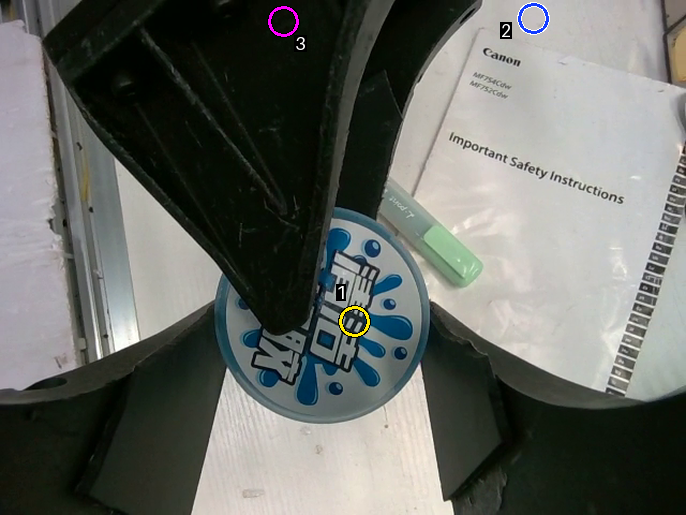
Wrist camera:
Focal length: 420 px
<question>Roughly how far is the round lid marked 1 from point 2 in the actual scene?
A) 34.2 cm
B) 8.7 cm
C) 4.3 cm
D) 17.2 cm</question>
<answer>A</answer>
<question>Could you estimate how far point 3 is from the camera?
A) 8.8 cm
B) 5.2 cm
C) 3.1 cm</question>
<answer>A</answer>
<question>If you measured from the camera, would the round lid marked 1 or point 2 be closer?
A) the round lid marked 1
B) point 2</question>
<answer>A</answer>
